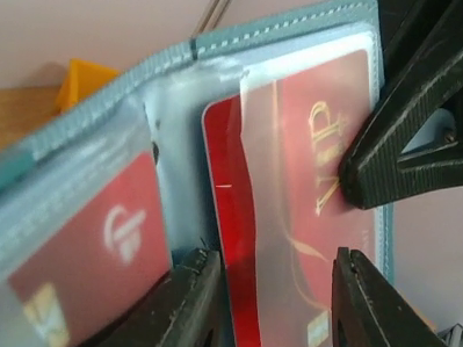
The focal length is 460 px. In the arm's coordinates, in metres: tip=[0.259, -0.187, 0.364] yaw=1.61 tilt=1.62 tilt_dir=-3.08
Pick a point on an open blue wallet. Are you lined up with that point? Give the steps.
Open blue wallet: at (276, 29)
Where the gripper would land, going straight down: (257, 297)
Error right in the image ≈ -0.023 m (as if seen from straight overhead; perspective puts the point's pixel right of the landing spot)
Error up in the image ≈ 0.018 m
Image right, in the arm's axes = (cos(yaw), sin(yaw)) = (cos(1.61), sin(1.61)) = (-0.039, 0.999)
Image up, in the arm's axes = (-sin(yaw), cos(yaw)) = (-0.999, -0.039)
Move = error right × image right + error up × image up = -0.023 × (-0.039, 0.999) + 0.018 × (-0.999, -0.039) = (-0.017, -0.024) m
Target = tip + move = (0.259, -0.187) + (-0.017, -0.024) = (0.242, -0.211) m
Distance to move = √((-0.017)² + (-0.024)²) = 0.029 m
Lined up (within 0.02 m)? 0.029 ≥ 0.02, so no
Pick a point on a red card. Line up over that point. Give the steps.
Red card: at (288, 139)
Where the gripper would land, going straight down: (257, 297)
Error right in the image ≈ -0.009 m (as if seen from straight overhead; perspective puts the point's pixel right of the landing spot)
Error up in the image ≈ 0.015 m
Image right, in the arm's axes = (cos(yaw), sin(yaw)) = (cos(1.61), sin(1.61)) = (-0.039, 0.999)
Image up, in the arm's axes = (-sin(yaw), cos(yaw)) = (-0.999, -0.039)
Move = error right × image right + error up × image up = -0.009 × (-0.039, 0.999) + 0.015 × (-0.999, -0.039) = (-0.015, -0.010) m
Target = tip + move = (0.259, -0.187) + (-0.015, -0.010) = (0.244, -0.197) m
Distance to move = √((-0.015)² + (-0.010)²) = 0.018 m
Lined up already (within 0.02 m)? 0.018 < 0.02, so yes
